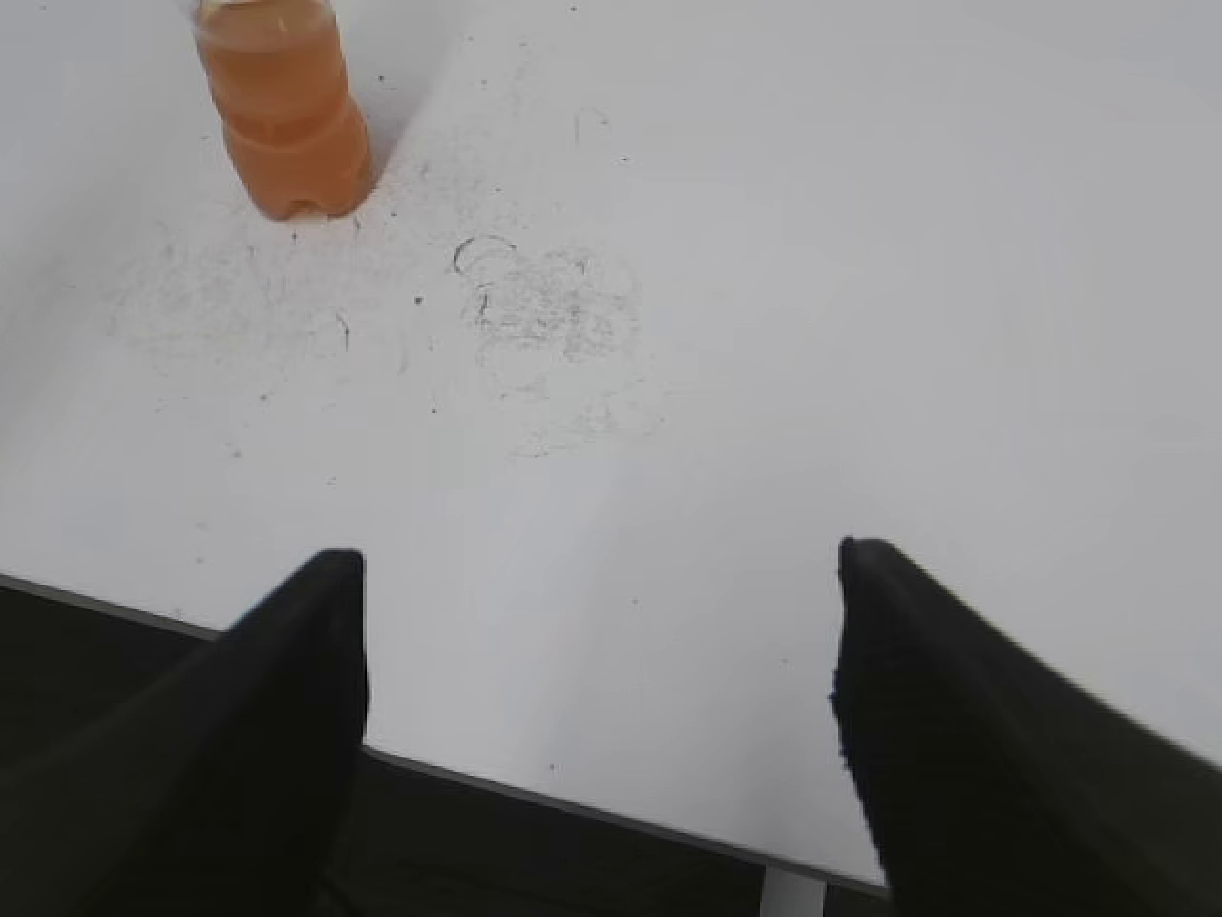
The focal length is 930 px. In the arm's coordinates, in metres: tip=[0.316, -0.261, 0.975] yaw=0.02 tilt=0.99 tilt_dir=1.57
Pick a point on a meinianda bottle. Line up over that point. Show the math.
Meinianda bottle: pixel (289, 106)
Spot straight below the gripper: (580, 858)
Gap right in the picture ~ -0.118 m
Gap up in the picture ~ 0.268 m
Picture right, in the arm's axes = (cos(yaw), sin(yaw)) = (cos(0.02), sin(0.02)) = (1.000, 0.020)
Picture up, in the arm's axes = (-sin(yaw), cos(yaw)) = (-0.020, 1.000)
Move = gap right * picture right + gap up * picture up = -0.118 * (1.000, 0.020) + 0.268 * (-0.020, 1.000) = (-0.123, 0.266) m
Goal = tip + move = (0.316, -0.261) + (-0.123, 0.266) = (0.193, 0.005) m
Length of the move = sqrt((-0.123)**2 + 0.266**2) = 0.293 m
Lined up before moving (within 0.02 m)? 0.293 >= 0.02, so no
